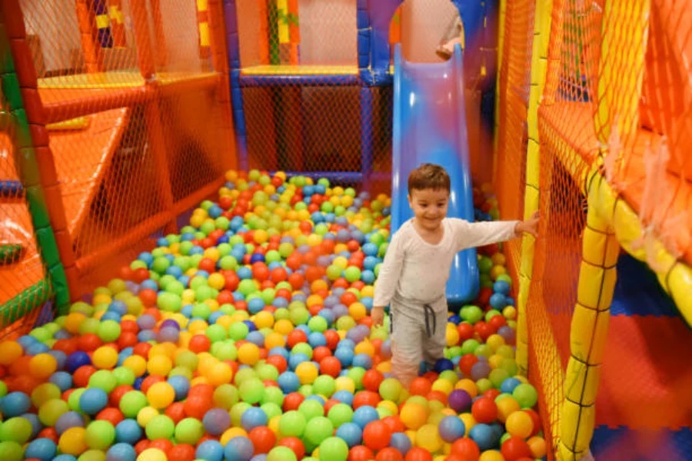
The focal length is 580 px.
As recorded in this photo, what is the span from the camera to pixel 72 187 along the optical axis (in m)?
3.11

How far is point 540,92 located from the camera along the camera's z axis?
6.41ft

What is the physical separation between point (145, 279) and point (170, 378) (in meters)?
1.07

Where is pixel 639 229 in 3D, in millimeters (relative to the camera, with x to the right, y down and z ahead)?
(424, -2, 836)

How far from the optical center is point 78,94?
328 centimetres

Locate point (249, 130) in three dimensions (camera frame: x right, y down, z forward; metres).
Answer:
(-0.86, -0.89, 5.14)

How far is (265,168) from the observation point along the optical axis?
5.30 meters

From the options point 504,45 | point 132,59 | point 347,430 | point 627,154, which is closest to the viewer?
point 627,154

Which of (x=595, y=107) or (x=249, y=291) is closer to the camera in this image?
(x=595, y=107)

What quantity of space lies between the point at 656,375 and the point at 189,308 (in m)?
2.08

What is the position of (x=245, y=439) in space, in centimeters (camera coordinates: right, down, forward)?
(-33, 69, 192)

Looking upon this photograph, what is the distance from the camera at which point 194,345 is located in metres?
2.55

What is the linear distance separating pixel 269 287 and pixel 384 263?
3.69 feet

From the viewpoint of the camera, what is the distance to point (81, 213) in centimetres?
292

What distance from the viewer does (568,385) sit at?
1.38 metres

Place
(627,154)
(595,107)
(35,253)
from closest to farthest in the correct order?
(627,154), (595,107), (35,253)

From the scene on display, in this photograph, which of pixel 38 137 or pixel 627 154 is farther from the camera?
pixel 38 137

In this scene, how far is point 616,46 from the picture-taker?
1.29 m

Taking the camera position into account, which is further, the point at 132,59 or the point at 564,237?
the point at 132,59

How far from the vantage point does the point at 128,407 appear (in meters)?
2.13

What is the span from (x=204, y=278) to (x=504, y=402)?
180 cm

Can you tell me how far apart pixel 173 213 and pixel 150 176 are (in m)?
0.28

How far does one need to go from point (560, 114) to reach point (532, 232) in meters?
0.47
